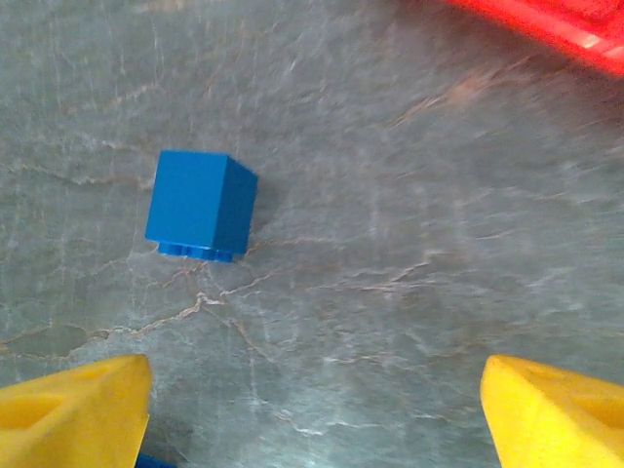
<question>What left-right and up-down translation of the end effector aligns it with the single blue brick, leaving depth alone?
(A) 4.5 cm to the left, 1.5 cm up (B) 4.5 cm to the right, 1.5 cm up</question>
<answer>A</answer>
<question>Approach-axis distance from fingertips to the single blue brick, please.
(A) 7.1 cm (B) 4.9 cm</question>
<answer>A</answer>
